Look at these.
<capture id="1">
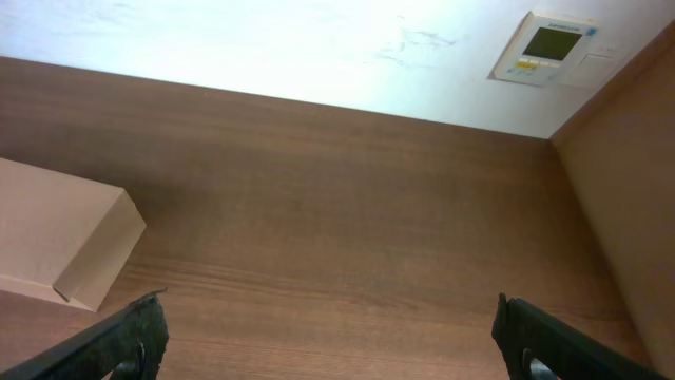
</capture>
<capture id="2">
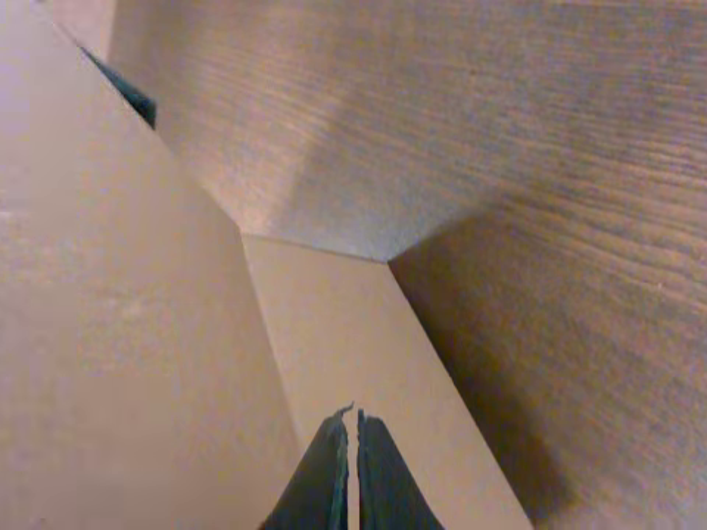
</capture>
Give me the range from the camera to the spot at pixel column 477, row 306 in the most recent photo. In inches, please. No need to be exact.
10
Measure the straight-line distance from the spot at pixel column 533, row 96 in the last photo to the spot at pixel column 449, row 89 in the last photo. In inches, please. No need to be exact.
2
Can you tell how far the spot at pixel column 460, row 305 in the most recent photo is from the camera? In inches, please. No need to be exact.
10
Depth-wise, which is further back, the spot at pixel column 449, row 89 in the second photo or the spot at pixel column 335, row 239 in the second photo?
spot at pixel column 335, row 239 in the second photo
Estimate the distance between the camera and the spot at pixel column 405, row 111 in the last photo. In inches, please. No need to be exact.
11
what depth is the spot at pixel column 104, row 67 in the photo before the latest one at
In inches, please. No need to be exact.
27
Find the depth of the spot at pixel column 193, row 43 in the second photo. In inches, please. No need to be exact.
20
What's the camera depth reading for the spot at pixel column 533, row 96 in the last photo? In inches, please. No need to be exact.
9
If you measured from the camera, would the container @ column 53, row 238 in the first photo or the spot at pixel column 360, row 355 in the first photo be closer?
container @ column 53, row 238 in the first photo
